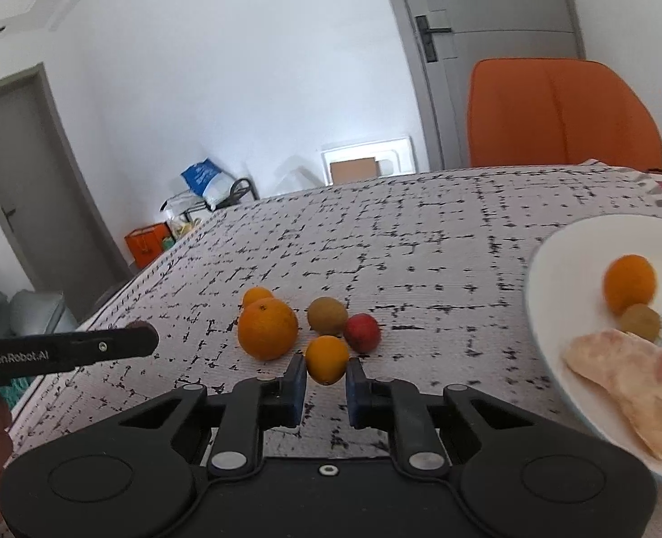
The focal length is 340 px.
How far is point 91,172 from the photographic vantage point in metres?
2.10

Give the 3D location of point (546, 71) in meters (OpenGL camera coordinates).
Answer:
(0.465, 0.433, -0.524)

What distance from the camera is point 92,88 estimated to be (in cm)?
174.2

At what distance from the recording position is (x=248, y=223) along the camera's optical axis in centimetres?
46.1

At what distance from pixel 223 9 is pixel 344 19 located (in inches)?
26.74

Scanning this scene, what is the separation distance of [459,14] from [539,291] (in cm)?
158.0

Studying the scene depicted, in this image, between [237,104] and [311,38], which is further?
[237,104]

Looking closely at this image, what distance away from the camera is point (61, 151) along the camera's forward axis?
1918 mm

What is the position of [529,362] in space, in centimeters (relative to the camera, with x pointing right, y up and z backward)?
(11.0, -5.0, -15.8)

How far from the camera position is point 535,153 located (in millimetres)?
551

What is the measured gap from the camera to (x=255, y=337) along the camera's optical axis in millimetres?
206

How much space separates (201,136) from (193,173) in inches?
10.41

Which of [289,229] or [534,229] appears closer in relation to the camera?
[534,229]

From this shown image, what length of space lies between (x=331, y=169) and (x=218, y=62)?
902 millimetres

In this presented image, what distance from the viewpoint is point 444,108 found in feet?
4.60

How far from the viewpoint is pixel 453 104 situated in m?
1.38

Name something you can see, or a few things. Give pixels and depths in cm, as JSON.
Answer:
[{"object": "small tangerine", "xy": [327, 359], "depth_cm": 12.8}, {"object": "white plate", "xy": [545, 274], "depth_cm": 16.4}]
